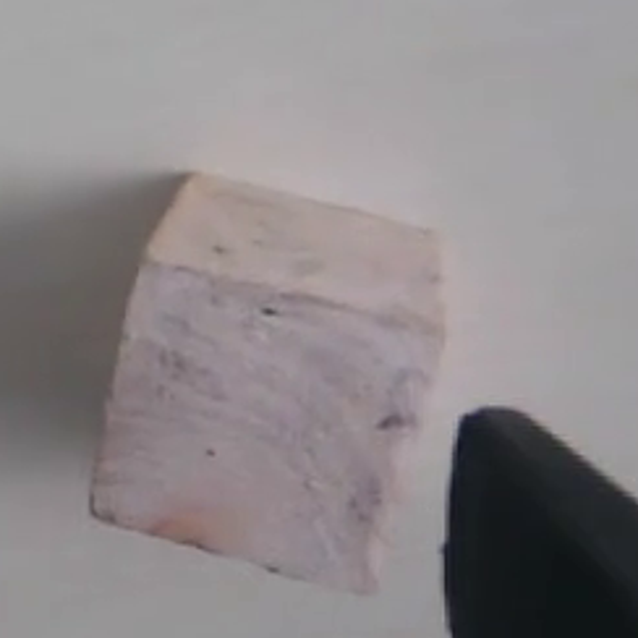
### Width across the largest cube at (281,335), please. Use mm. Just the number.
38

